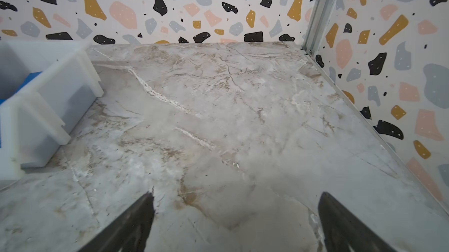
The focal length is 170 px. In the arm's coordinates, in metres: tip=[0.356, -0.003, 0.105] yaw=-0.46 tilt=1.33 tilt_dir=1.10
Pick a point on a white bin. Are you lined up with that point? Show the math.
White bin: pixel (52, 102)
Spot straight below the gripper: (230, 245)
Gap right in the picture ≈ -0.210 m
Gap up in the picture ≈ 0.113 m
Picture right, in the arm's axes = (cos(yaw), sin(yaw)) = (cos(-0.46), sin(-0.46)) = (0.896, -0.444)
Picture up, in the arm's axes = (-sin(yaw), cos(yaw)) = (0.444, 0.896)
Move = gap right × picture right + gap up × picture up = -0.210 × (0.896, -0.444) + 0.113 × (0.444, 0.896) = (-0.138, 0.194) m
Goal = tip + move = (0.356, -0.003) + (-0.138, 0.194) = (0.218, 0.191) m
Distance to move = √((-0.138)² + 0.194²) = 0.238 m
Lined up (within 0.02 m)? 0.238 ≥ 0.02, so no
